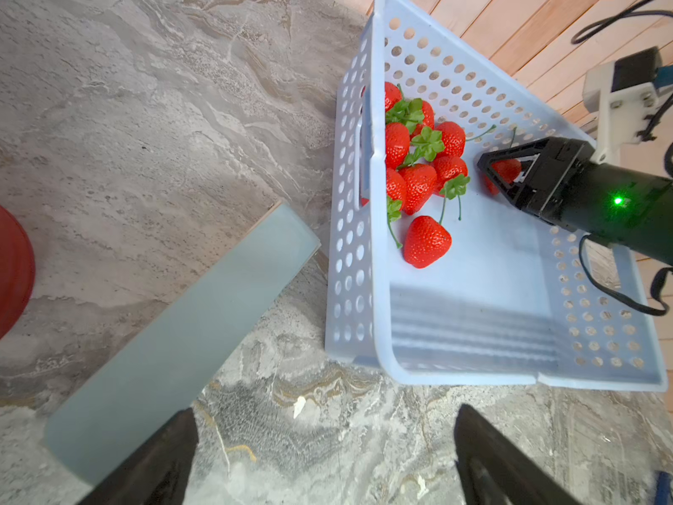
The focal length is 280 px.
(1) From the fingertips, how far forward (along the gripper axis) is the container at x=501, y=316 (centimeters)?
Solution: 18
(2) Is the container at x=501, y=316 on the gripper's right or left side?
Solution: right
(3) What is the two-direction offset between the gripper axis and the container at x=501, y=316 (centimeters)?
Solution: 19 to the right and 10 down
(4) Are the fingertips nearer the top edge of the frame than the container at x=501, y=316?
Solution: no
